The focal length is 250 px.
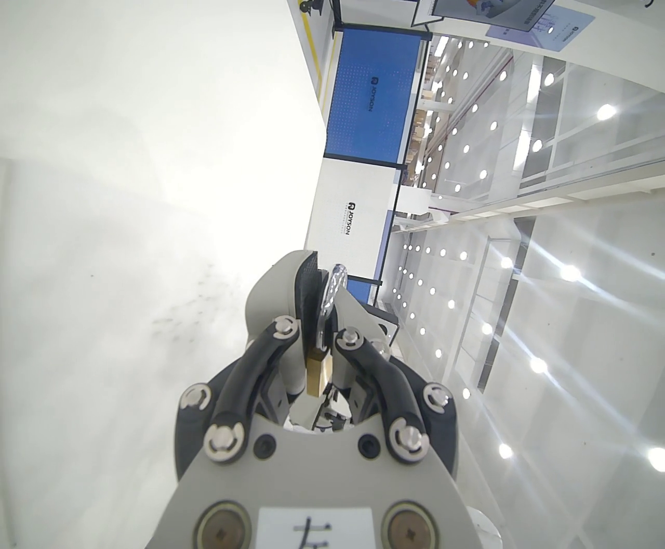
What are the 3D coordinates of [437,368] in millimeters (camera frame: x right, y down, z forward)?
(2675, 2204, 5729)

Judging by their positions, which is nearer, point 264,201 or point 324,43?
point 264,201

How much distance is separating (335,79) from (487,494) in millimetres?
6553

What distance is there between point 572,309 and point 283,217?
4462mm

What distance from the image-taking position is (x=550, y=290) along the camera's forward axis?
3486 mm

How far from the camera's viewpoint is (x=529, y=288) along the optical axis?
379.7 centimetres

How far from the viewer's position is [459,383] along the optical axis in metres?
4.86

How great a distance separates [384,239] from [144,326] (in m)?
3.03

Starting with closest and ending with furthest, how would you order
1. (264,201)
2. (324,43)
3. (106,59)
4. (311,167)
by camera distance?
(106,59) → (264,201) → (311,167) → (324,43)

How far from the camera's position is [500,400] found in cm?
395.9

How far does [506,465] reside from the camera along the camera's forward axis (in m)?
3.61

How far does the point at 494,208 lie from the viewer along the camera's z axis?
170.95 inches

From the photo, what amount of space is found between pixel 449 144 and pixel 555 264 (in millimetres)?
3961

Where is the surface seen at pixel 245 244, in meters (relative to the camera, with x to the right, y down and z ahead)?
(-0.094, -0.036, 0.299)

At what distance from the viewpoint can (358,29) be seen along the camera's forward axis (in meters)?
2.66

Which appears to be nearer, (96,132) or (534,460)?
(96,132)

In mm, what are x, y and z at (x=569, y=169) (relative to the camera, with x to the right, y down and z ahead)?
(3694, -1575, 3457)

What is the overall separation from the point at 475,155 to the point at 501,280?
9.137 ft

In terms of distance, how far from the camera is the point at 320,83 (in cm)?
266.9

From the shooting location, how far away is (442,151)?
617.1cm

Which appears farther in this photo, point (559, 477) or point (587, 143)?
point (587, 143)

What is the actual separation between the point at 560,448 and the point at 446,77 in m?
7.50

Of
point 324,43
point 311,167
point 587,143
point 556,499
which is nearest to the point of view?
point 311,167
